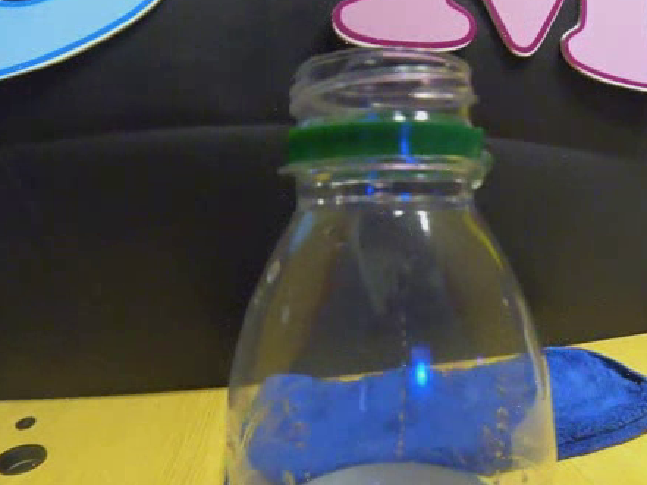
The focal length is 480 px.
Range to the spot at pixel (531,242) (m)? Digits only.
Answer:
0.384
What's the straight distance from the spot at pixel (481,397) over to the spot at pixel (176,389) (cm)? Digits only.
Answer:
36.9
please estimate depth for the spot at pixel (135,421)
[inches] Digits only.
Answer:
13.9
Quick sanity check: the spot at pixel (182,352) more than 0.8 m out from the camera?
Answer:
No
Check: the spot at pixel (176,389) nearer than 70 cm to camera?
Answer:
Yes
